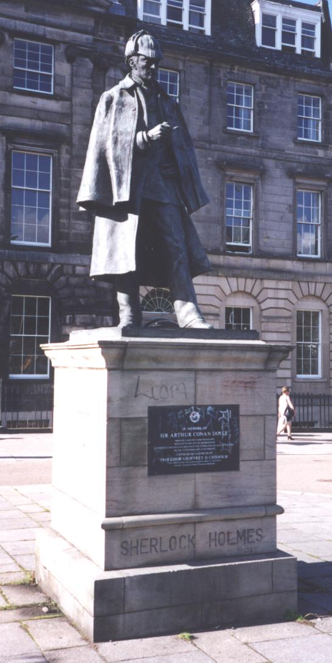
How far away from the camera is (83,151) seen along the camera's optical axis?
24047mm

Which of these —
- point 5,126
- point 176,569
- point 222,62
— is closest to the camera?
point 176,569

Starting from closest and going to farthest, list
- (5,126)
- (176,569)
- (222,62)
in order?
(176,569) → (5,126) → (222,62)

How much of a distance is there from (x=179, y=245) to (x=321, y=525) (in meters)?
4.53

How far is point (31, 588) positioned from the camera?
580 centimetres

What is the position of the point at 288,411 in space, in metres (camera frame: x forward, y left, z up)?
(22.06, -3.80, -2.47)

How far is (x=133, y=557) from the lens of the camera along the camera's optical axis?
4844 millimetres

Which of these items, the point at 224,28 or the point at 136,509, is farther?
the point at 224,28

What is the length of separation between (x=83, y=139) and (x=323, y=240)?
10.5 meters

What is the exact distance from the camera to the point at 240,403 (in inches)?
209

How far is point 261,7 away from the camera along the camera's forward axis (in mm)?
28656

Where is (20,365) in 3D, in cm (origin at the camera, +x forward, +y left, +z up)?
(2289, 469, -110)

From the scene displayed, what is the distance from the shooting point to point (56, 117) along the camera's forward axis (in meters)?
23.5

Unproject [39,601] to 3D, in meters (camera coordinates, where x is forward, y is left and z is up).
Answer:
(5.46, 0.97, -2.07)

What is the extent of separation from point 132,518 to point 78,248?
19.5m

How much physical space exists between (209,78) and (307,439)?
13723mm

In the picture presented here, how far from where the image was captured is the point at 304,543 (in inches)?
297

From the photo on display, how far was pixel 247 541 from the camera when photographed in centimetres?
525

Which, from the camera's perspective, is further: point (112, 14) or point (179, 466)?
point (112, 14)

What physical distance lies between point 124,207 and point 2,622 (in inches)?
124

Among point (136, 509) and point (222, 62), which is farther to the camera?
point (222, 62)

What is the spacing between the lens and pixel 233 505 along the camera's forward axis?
206 inches

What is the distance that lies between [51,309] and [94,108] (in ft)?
23.5
